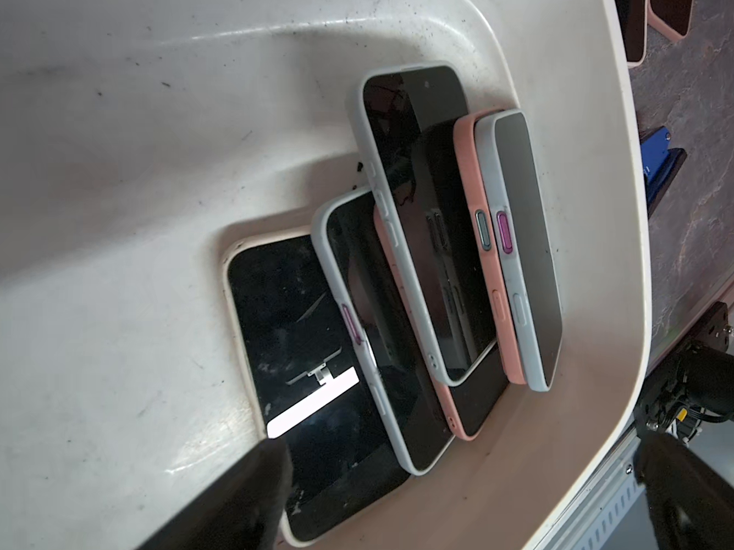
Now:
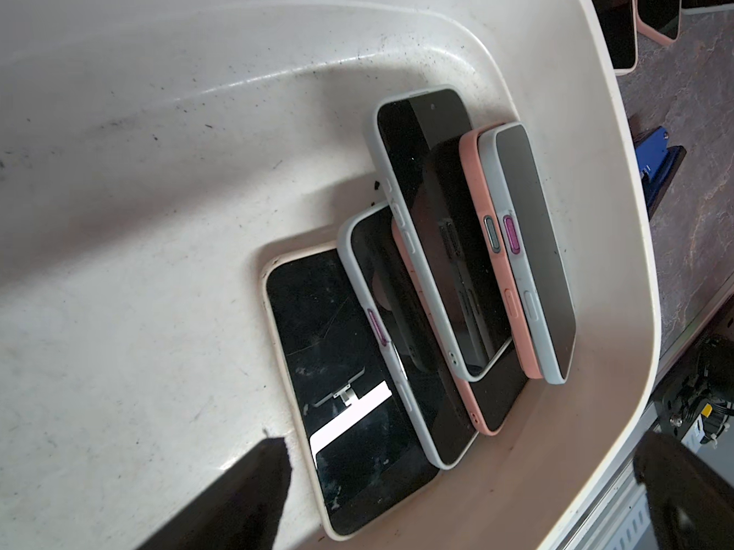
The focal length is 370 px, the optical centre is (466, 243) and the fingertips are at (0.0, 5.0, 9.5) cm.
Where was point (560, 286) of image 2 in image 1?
[549, 287]
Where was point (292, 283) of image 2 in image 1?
[258, 270]
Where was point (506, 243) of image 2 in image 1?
[497, 241]
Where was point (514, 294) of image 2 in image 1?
[502, 296]
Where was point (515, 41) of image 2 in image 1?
[522, 20]
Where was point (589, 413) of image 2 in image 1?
[570, 421]
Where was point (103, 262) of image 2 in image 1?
[30, 235]
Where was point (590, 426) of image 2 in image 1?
[572, 435]
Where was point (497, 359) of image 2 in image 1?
[480, 362]
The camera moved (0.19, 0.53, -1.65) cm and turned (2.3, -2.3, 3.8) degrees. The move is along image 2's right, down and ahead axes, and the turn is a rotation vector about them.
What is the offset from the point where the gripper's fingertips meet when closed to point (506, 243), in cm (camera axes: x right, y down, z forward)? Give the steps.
Match in image 1: (497, 241)
Lens distortion: small
With the camera's turn undone = (497, 241) rotated by (-2.3, 2.3, -3.8) degrees = (512, 253)
Parallax in y = 253 - 243 = 10 px
Pixels from centre = 253 - 243 = 10 px
Depth = (focal length * move down - pixels from centre * move ahead) / parallax = (370 * 0.53 - 10 * (-1.65)) / 10 = (196.1 - (-16.5)) / 10 = 212.6 / 10 = 21.3 cm
Right of the camera = (x - centre x) * depth / focal length = (506 - 466) * 21.3 / 370 = 2.3 cm
Down from the camera = (y - centre y) * depth / focal length = (243 - 243) * 21.3 / 370 = 0.0 cm
From the fingertips = (right, down, depth) - fingertips = (2.3, 0.0, 21.3) - (0.0, 5.0, 9.5) = (2.3, -5.0, 11.8) cm
Would closing now pinch that exact spot? no
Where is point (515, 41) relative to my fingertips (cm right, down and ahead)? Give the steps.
Match in image 1: (522, 20)
Lens distortion: small
With the camera's turn undone = (522, 20) rotated by (-2.3, 2.3, -3.8) degrees = (522, 35)
Parallax in x = 522 - 515 = 7 px, too small to triangulate
Depth by eye: about 22.3 cm
Right of the camera: about 3.0 cm
Down from the camera: about -11.4 cm
From the fingertips = (right, down, depth) - fingertips = (3.0, -11.4, 22.3) - (0.0, 5.0, 9.5) = (3.0, -16.4, 12.8) cm
Would closing now pinch that exact spot? no
